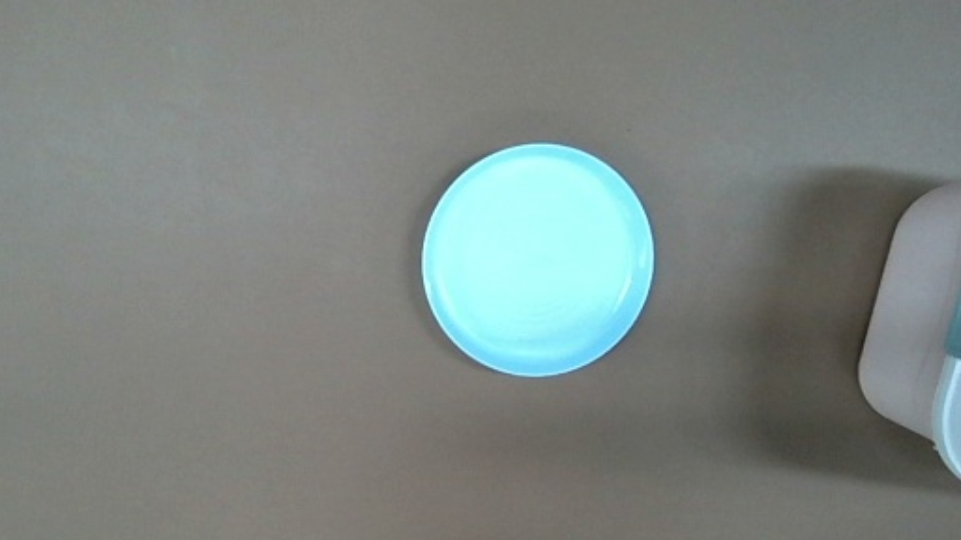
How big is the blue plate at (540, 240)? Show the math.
Real span ≈ 18.5 cm
Opposite edges: (537, 145), (537, 375)
Span in pixels = 375 - 145 = 230 px
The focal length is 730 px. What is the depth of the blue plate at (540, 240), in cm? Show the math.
Depth = focal length * real span / span in pixels = 730 * 18.5 / 230 = 58.7 cm
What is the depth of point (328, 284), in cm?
60.4
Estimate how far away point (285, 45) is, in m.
0.573
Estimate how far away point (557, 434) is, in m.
0.625
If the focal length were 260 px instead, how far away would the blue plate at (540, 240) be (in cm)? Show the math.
Depth = focal length * real span / span in pixels = 260 * 18.5 / 230 = 20.9 cm
